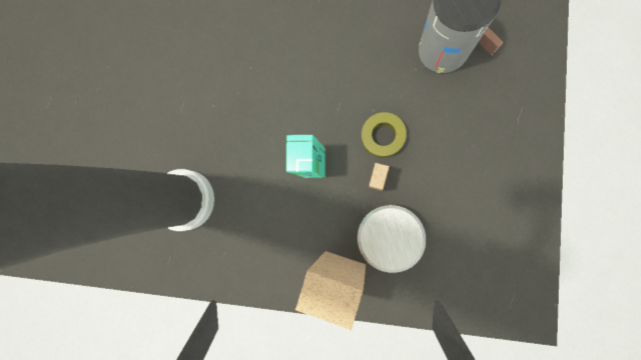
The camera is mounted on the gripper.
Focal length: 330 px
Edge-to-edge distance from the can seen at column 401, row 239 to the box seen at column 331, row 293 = 0.008 metres
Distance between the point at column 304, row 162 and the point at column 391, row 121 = 0.144 metres
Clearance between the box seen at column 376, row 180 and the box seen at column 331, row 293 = 0.102 metres
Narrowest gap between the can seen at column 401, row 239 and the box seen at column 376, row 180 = 0.020 metres
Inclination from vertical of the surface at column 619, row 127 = 90°
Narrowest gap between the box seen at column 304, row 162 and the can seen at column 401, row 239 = 0.078 metres
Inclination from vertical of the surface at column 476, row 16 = 90°
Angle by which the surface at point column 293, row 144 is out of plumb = 90°
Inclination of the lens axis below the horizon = 80°
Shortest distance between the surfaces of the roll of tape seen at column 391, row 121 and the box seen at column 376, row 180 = 0.015 metres
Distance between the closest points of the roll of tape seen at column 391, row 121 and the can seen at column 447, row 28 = 0.080 metres
